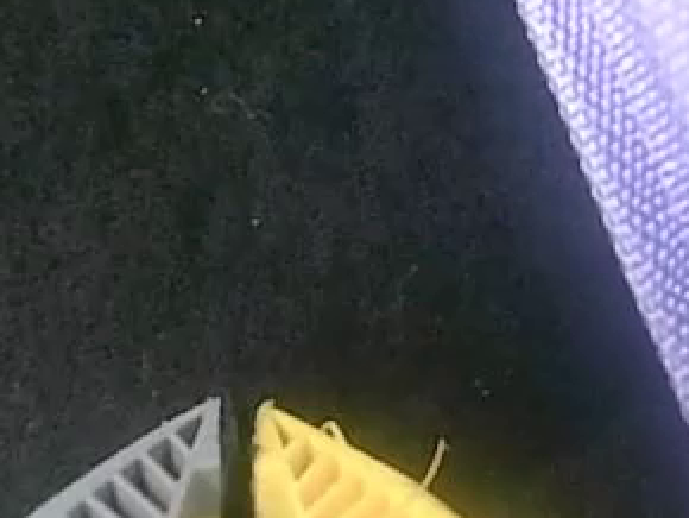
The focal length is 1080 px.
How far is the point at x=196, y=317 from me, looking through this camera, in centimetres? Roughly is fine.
Estimated at 14 cm.
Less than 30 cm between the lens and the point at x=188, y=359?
Yes.
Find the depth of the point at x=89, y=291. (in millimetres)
139 mm or so.
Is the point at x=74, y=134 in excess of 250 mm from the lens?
No.
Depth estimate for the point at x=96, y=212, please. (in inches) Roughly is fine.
5 in from the camera.
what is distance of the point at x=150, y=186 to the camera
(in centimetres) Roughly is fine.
It's about 14 cm away.
